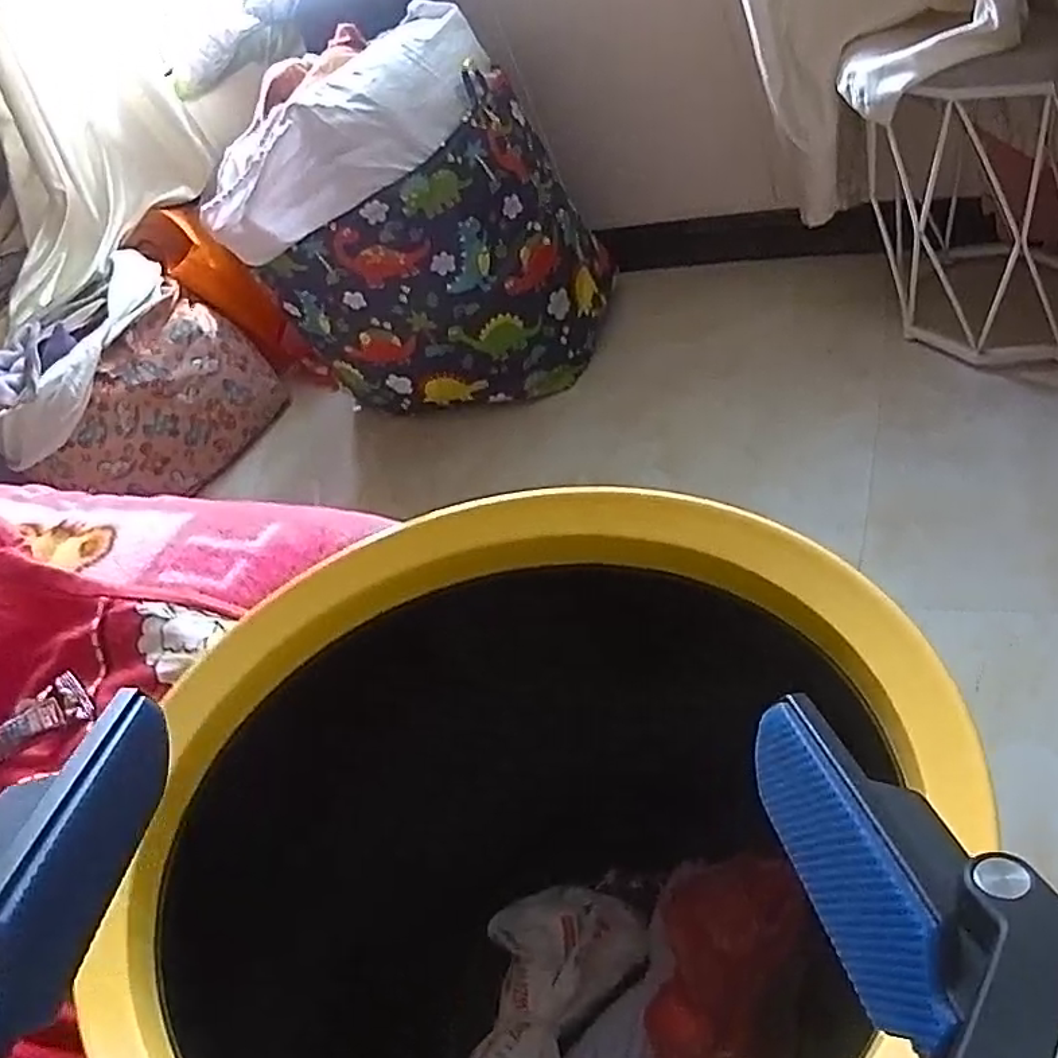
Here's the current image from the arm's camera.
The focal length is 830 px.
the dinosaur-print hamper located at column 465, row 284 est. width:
50.7 cm.
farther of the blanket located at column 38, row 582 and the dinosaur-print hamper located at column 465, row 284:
The dinosaur-print hamper.
